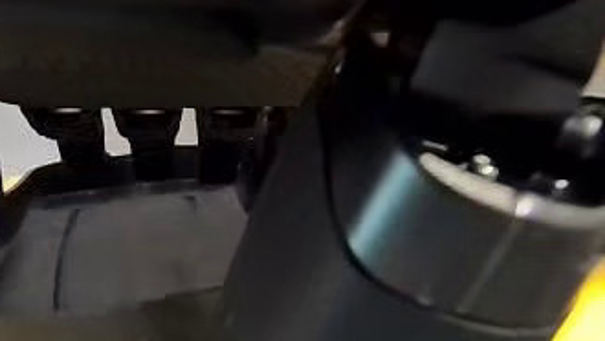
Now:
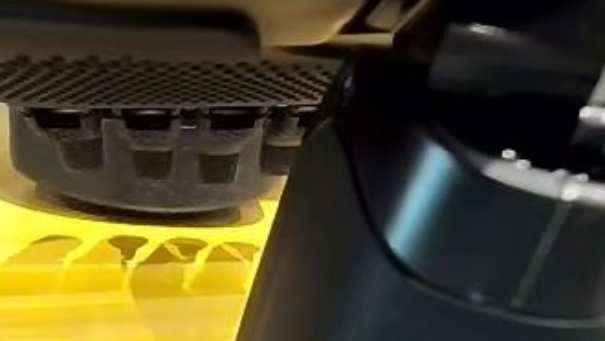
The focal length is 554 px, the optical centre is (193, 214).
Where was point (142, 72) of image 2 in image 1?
on the gripper
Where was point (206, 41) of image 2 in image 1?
on the gripper
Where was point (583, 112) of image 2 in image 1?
on the gripper
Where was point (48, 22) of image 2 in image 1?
on the gripper
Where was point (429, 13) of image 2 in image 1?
on the gripper
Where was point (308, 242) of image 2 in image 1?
on the gripper
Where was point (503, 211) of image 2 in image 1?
on the gripper
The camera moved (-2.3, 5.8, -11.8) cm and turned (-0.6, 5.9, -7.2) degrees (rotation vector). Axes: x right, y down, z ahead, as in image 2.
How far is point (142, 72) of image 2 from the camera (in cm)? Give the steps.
Match in image 1: it moves with the camera, so can't triangulate
Depth ~ 8.6 cm
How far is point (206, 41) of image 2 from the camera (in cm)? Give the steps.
Match in image 1: it moves with the camera, so can't triangulate
Depth ~ 6.7 cm
